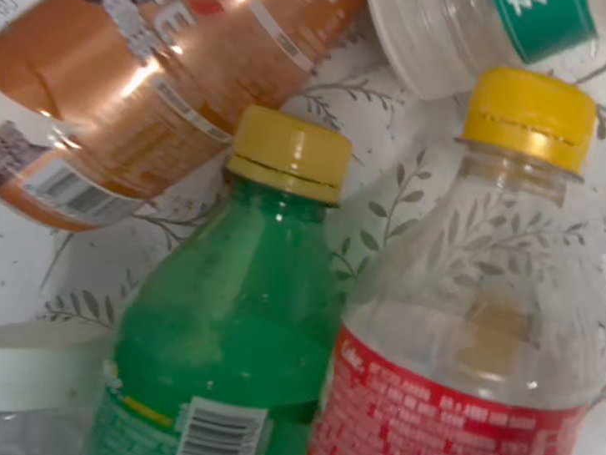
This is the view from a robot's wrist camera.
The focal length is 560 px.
Next: the red-labelled bottle near (x=452, y=452) or the green bottle near (x=210, y=366), which is closer to the camera? Answer: The red-labelled bottle
Quick one: depth of the point at (x=483, y=28)? Answer: About 4.8 in
If you measured straight from the green bottle near (x=210, y=366) to the point at (x=323, y=427) with a ruler, what would you get? Answer: About 1.2 in
Compared with the point at (x=232, y=168), is the point at (x=331, y=107) closer to the camera? Answer: Nope
How far back from the lens is the point at (x=323, y=427)? Answer: About 5.0 in
What's the distance to the point at (x=326, y=0) from the camera position? Answer: About 5.9 in
